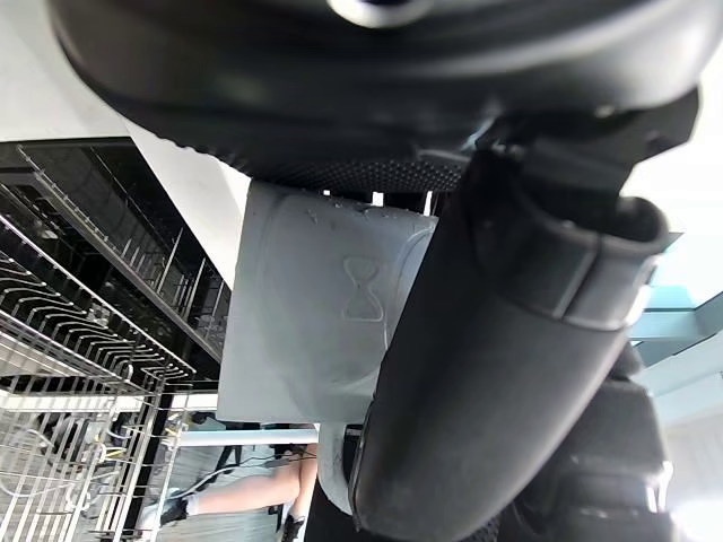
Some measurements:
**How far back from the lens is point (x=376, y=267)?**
8.2 cm

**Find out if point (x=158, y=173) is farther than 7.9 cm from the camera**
Yes

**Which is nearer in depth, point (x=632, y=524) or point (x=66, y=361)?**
Point (x=632, y=524)

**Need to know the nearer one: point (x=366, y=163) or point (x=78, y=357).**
Point (x=366, y=163)

